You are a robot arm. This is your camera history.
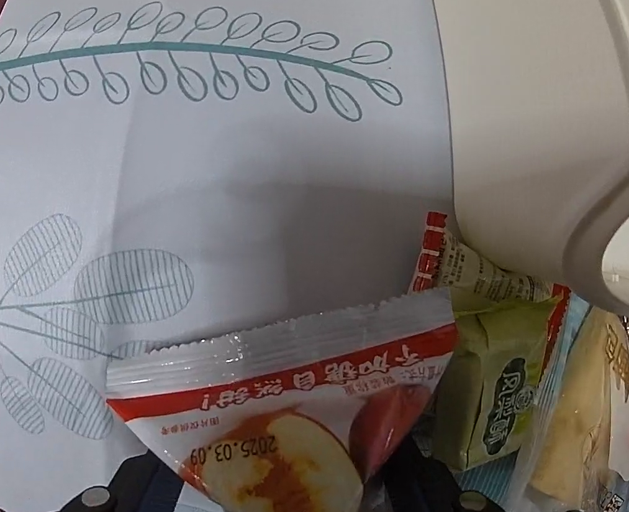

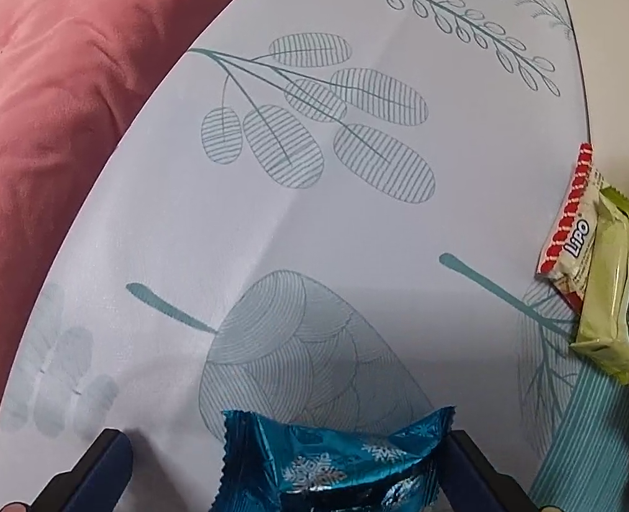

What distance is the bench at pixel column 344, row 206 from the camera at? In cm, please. 12.7 centimeters, roughly.
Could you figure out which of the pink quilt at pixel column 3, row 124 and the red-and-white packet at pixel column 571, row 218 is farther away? The pink quilt is further away.
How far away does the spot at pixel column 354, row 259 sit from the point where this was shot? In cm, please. The spot at pixel column 354, row 259 sits about 12.4 centimeters away.
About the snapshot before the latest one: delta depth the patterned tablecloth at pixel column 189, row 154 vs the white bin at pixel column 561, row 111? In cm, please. That's about 3.8 centimeters.
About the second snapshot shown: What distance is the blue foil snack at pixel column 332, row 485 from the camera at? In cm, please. About 8.6 centimeters.
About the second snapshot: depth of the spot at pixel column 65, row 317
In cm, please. The depth is 10.5 centimeters.
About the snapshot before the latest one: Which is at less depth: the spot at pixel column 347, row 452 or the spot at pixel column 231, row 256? The nearer one is the spot at pixel column 347, row 452.
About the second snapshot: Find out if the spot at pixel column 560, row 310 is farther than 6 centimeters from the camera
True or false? true
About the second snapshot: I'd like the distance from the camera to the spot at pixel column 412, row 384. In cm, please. Depth: 11.9 centimeters.
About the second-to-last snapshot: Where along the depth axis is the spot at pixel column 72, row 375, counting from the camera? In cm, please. 10.3 centimeters or so.
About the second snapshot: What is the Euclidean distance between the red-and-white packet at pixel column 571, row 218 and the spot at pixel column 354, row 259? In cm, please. Straight line: 9.3 centimeters.
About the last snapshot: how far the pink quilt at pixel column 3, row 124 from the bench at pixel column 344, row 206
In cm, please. It comes to 31.5 centimeters.
